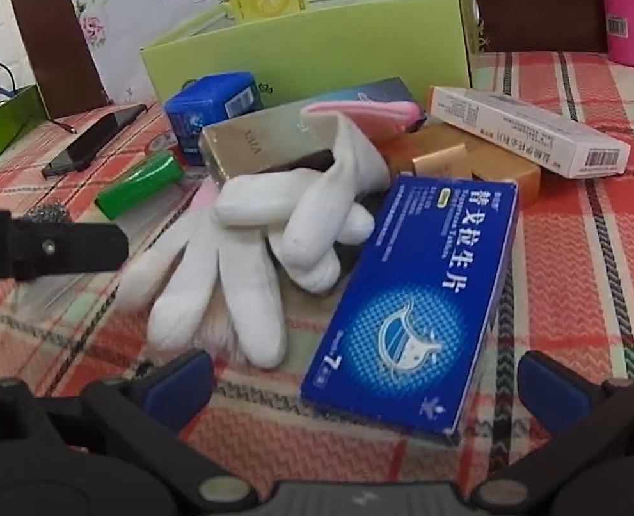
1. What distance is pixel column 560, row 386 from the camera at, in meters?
0.095 m or so.
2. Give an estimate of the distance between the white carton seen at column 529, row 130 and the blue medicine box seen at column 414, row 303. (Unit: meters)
I'd say 0.124 m.
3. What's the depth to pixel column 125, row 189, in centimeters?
30.3 cm.
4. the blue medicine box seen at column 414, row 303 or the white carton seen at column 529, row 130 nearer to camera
The blue medicine box, I think.
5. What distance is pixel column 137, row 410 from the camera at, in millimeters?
That's 79 mm.
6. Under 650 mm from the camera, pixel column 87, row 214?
yes
